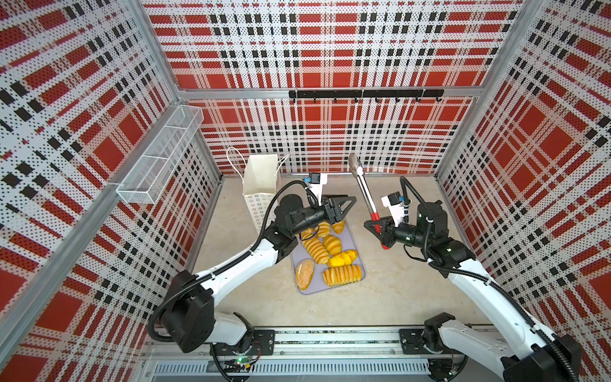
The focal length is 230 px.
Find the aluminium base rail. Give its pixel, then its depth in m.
(400, 352), 0.747 m
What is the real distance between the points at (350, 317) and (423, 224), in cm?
43.9
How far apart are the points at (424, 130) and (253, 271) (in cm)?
96.6
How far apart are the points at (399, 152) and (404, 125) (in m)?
0.171
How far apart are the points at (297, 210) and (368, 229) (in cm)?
26.5
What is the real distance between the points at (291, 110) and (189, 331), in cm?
84.9
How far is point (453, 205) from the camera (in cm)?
115.4
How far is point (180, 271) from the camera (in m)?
0.944
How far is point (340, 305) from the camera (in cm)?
83.2
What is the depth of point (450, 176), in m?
1.183
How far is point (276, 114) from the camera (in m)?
1.009
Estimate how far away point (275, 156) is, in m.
0.938
